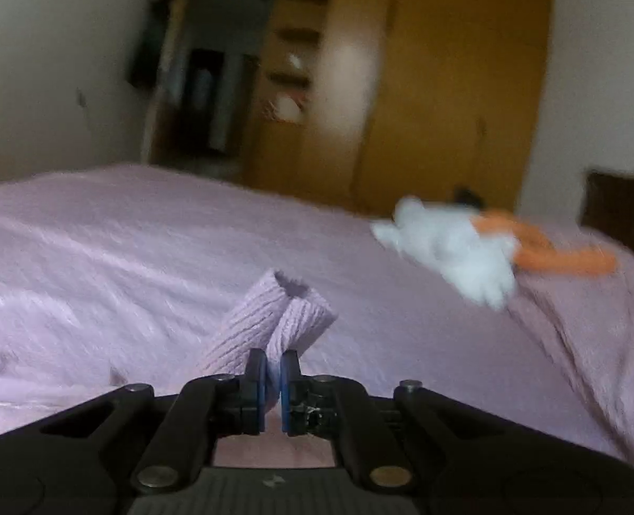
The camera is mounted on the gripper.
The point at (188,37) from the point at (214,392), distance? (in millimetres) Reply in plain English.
The point at (214,392) lies at a distance from the point at (188,37) of about 3375mm.
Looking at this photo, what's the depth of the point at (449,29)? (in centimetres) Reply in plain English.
From the lens, the point at (449,29) is about 233.2cm away.
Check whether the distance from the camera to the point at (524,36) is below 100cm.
no
